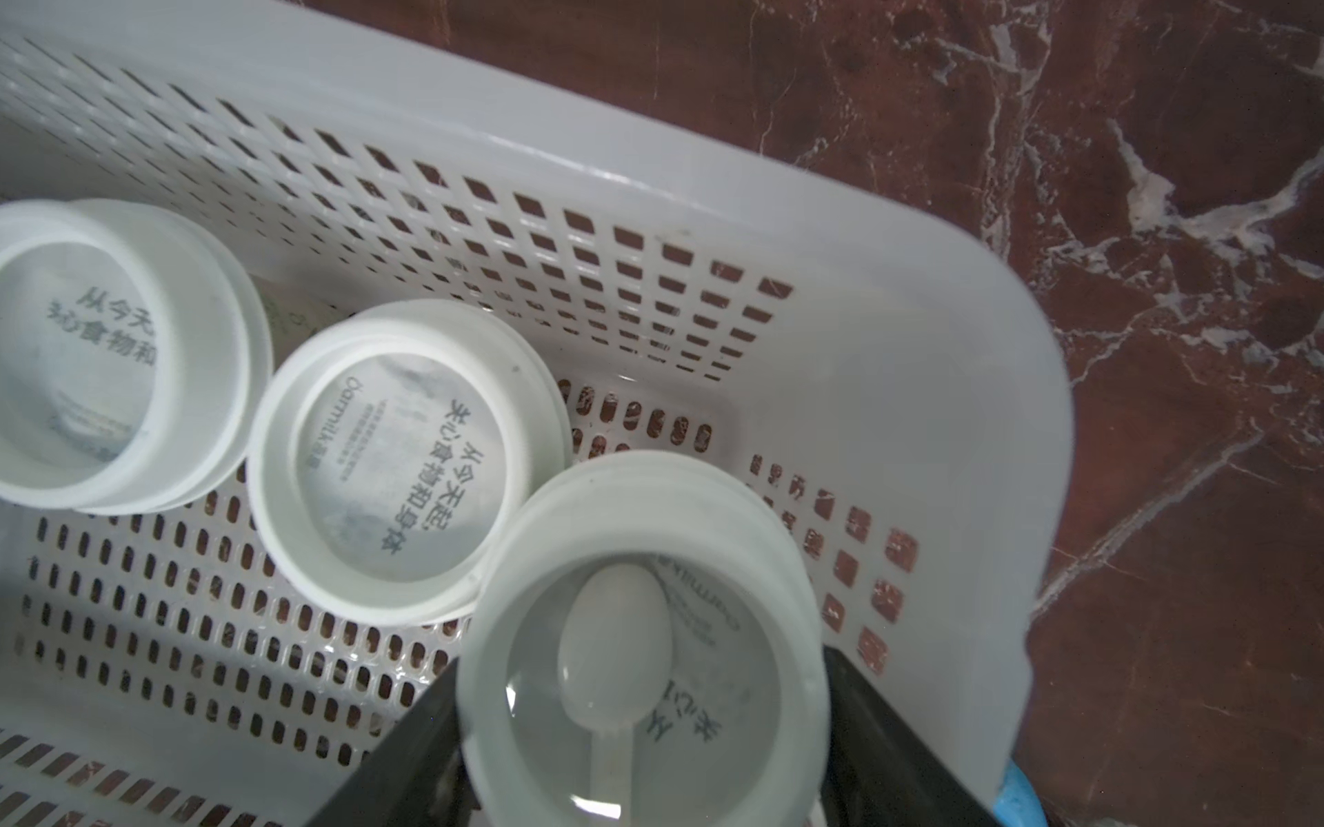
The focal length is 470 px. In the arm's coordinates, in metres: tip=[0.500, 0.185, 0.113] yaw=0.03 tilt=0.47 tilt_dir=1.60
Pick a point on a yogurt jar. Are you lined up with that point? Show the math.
Yogurt jar: pixel (411, 426)
Spot straight below the gripper: (653, 545)
Error right in the image ≈ -0.057 m
Error up in the image ≈ 0.047 m
Image right, in the arm's axes = (cos(yaw), sin(yaw)) = (cos(0.03), sin(0.03)) = (1.000, 0.030)
Image up, in the arm's axes = (-sin(yaw), cos(yaw)) = (-0.030, 1.000)
Move = error right × image right + error up × image up = -0.057 × (1.000, 0.030) + 0.047 × (-0.030, 1.000) = (-0.058, 0.045) m
Target = tip + move = (0.500, 0.185) + (-0.058, 0.045) = (0.442, 0.230) m
Distance to move = √((-0.058)² + 0.045²) = 0.073 m
Lined up (within 0.02 m)? 0.073 ≥ 0.02, so no
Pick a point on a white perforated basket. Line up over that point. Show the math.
White perforated basket: pixel (765, 322)
Spot straight below the gripper: (653, 545)
Error right in the image ≈ 0.026 m
Error up in the image ≈ 0.070 m
Image right, in the arm's axes = (cos(yaw), sin(yaw)) = (cos(0.03), sin(0.03)) = (1.000, 0.030)
Image up, in the arm's axes = (-sin(yaw), cos(yaw)) = (-0.030, 1.000)
Move = error right × image right + error up × image up = 0.026 × (1.000, 0.030) + 0.070 × (-0.030, 1.000) = (0.024, 0.071) m
Target = tip + move = (0.500, 0.185) + (0.024, 0.071) = (0.524, 0.256) m
Distance to move = √(0.024² + 0.071²) = 0.075 m
Already lined up (within 0.02 m)? 0.075 ≥ 0.02, so no
